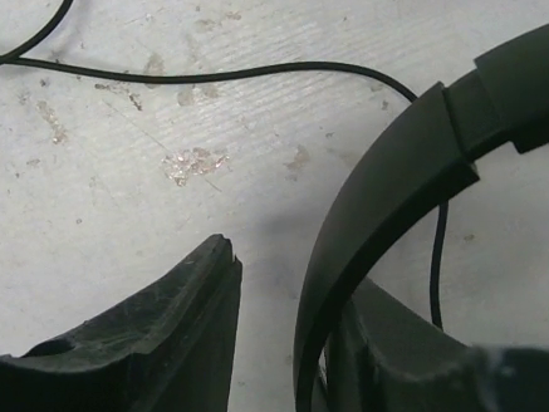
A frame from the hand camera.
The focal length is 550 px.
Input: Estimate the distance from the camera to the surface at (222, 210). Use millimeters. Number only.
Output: 181
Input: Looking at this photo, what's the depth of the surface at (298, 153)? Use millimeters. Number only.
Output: 176
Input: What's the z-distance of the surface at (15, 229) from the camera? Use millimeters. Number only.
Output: 191
